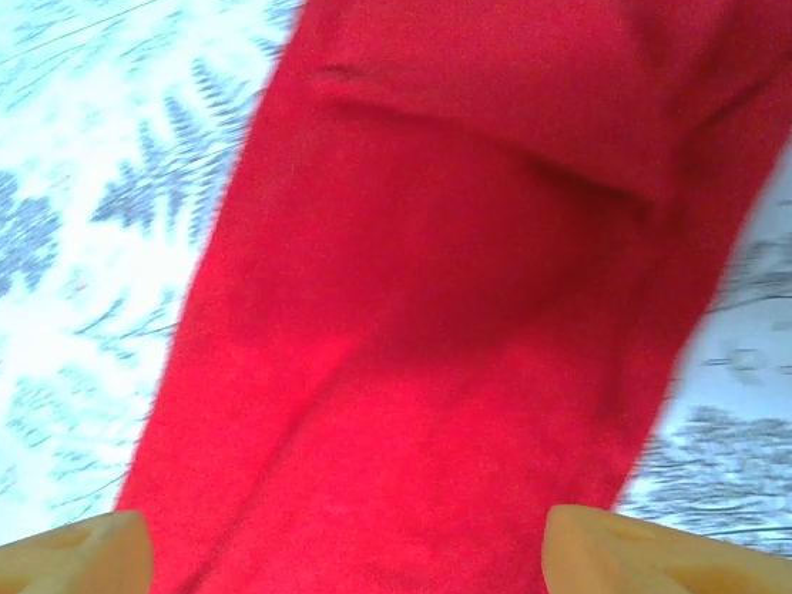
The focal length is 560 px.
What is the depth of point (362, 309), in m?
0.19
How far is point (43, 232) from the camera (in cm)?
26.9
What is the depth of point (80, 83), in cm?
27.8
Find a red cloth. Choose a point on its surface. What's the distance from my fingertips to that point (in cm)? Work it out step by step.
Where the fingertips would meet: pixel (347, 534), depth ≈ 9.3 cm
Red cloth: pixel (496, 187), depth ≈ 17.9 cm
Forward = object depth - fingertip depth = 17.9 - 9.3 = 8.6 cm
Right of the fingertips ≈ 4.9 cm
Down from the fingertips ≈ -7.9 cm
Straight-line distance = √(forward² + right² + down²) = √(8.6² + 4.9² + (-7.9)²) = 12.7 cm
